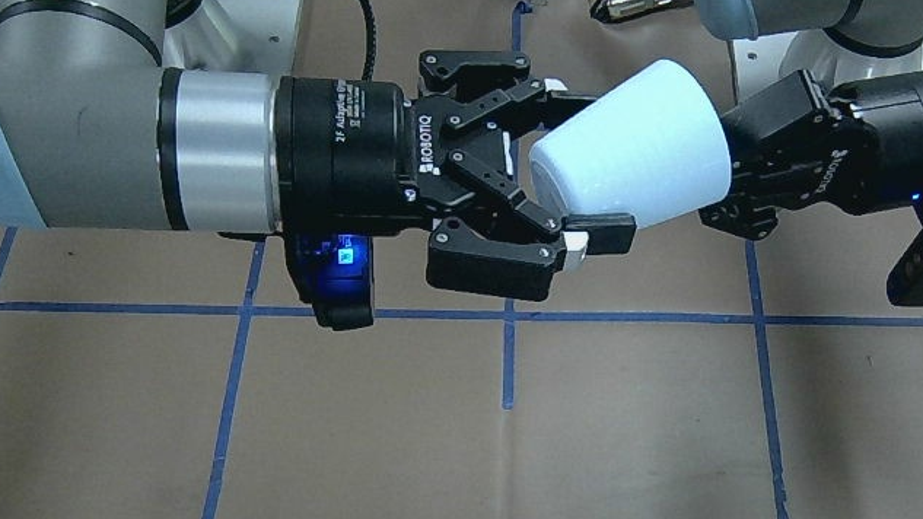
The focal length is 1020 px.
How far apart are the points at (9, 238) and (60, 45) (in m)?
0.62
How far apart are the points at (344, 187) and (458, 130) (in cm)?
6.9
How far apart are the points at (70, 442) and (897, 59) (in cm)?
87.0
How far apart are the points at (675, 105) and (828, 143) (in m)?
0.10
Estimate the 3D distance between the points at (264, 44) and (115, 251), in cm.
29.7
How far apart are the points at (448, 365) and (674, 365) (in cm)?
21.0
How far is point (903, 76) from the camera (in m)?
0.57
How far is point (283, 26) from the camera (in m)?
1.14
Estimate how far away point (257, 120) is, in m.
0.46
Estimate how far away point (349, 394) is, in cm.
91.9
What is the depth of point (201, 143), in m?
0.46
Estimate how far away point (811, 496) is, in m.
0.90
